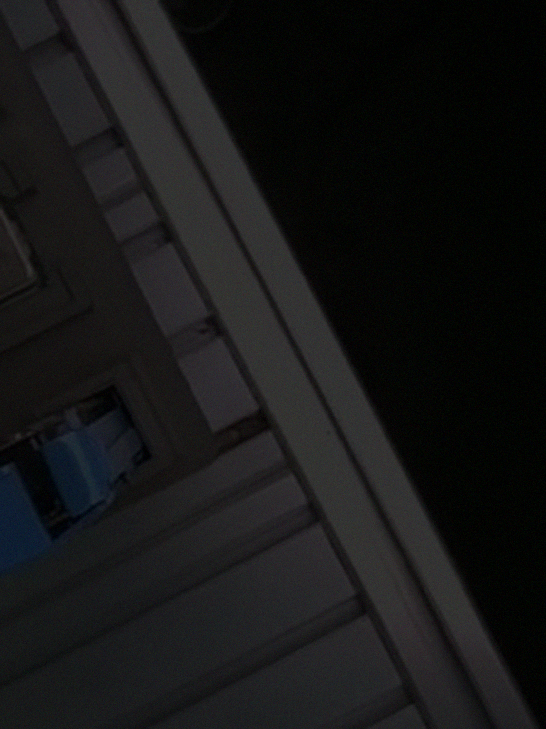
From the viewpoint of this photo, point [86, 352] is 355 mm away.
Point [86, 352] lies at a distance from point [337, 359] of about 94 mm.
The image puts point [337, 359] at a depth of 367 mm.
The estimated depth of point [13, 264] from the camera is 342 mm.
